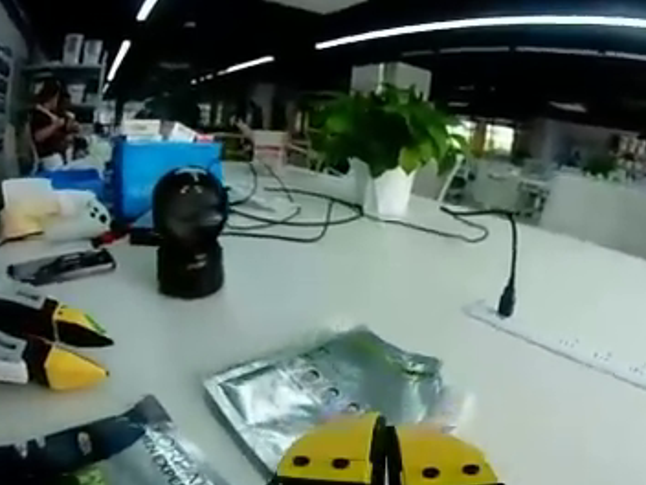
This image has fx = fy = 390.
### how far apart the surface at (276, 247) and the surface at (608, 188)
approx. 33.6 in

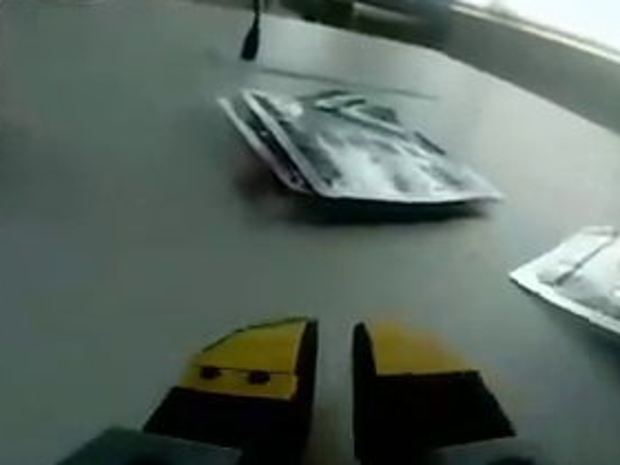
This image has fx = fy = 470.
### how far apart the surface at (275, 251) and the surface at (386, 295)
approx. 2.0 in

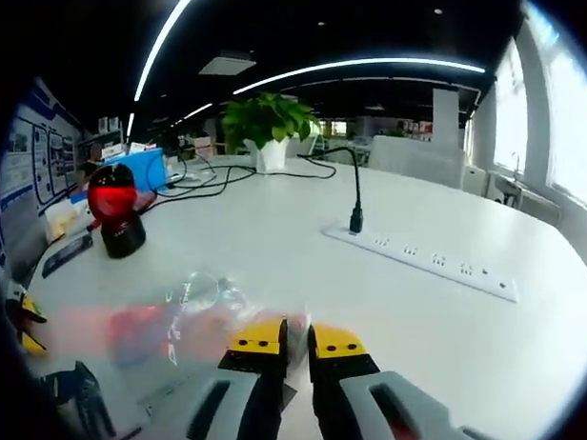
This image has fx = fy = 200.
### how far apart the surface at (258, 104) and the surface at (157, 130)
approx. 227.0 in

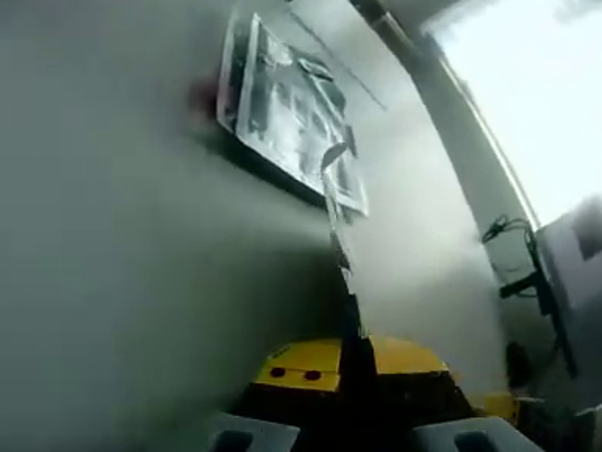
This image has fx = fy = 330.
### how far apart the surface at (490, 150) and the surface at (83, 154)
approx. 58.1 in

